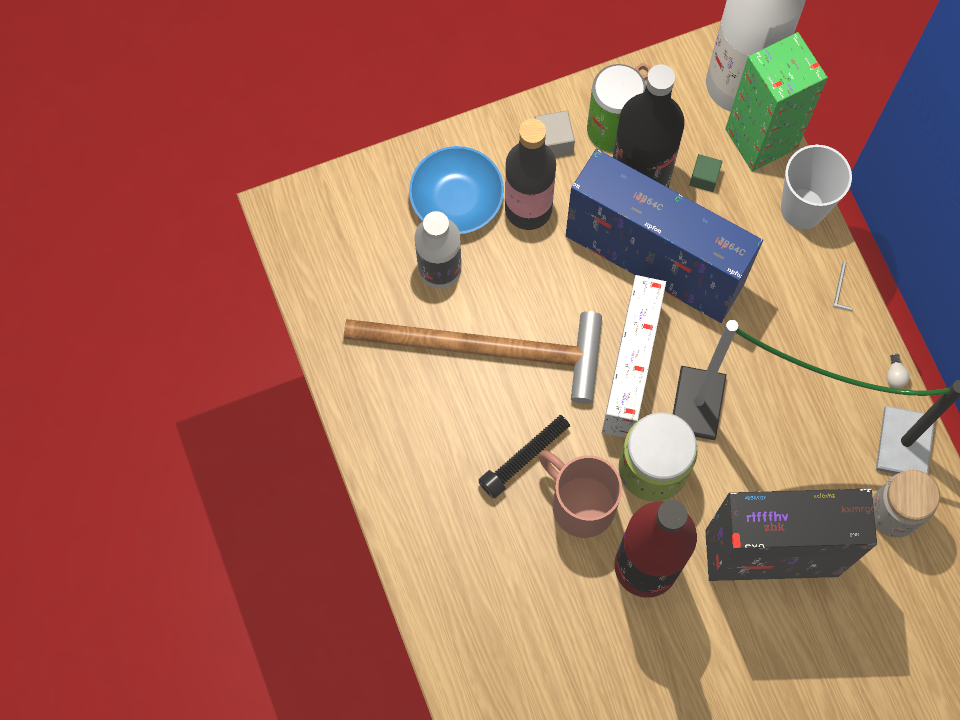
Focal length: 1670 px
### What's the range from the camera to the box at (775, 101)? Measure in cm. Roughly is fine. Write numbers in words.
one hundred ninety-three centimetres

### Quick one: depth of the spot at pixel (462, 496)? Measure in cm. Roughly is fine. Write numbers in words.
two hundred centimetres

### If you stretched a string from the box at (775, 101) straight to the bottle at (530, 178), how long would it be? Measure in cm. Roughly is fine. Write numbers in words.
thirty centimetres

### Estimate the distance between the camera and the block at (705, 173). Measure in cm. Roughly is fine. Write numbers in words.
two hundred eight centimetres

